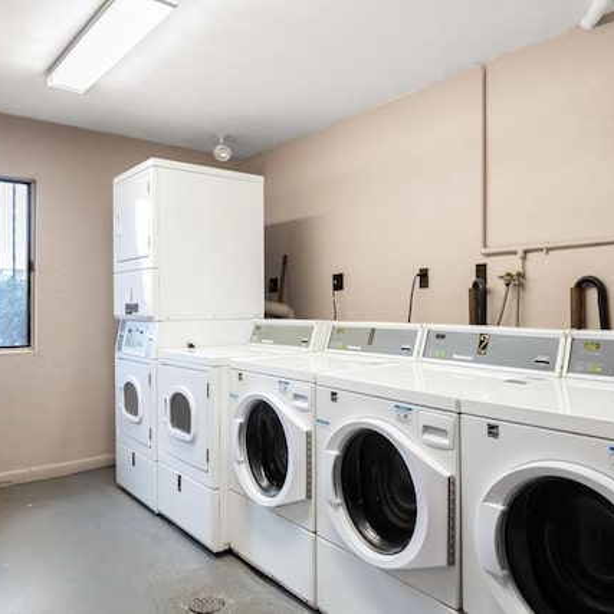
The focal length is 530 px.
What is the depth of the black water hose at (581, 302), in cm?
235.5
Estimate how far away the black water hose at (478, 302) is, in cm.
271.7
